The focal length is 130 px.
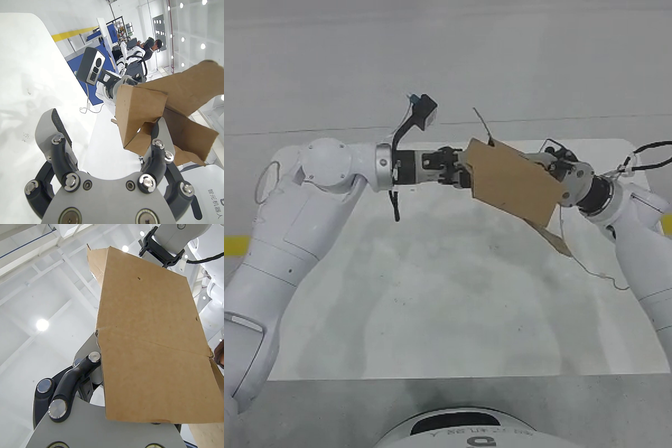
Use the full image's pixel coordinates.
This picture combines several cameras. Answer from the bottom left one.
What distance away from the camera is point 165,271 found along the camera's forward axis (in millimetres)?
103

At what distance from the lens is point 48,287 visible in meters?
4.121

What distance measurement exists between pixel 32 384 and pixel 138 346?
16.861 ft

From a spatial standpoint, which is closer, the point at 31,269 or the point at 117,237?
the point at 31,269

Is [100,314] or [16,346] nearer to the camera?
[100,314]

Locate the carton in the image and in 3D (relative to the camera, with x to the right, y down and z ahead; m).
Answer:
(150, 342), at (0.019, 0.004, 0.072)

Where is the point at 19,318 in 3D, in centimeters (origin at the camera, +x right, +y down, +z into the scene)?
(-287.4, -50.3, 393.7)

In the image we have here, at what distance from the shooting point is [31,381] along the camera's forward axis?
4253mm

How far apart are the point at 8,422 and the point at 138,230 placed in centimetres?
859.8

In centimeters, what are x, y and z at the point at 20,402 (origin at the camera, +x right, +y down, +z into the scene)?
(-284.4, 205.0, 418.2)

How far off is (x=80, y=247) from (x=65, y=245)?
1.923 ft

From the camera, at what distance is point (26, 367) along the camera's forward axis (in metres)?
4.168

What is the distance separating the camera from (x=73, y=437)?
54mm

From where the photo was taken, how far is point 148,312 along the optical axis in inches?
3.18

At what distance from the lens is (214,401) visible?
0.067 metres

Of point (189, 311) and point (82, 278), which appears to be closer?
point (189, 311)

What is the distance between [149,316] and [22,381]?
5.154 metres

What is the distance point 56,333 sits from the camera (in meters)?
4.341
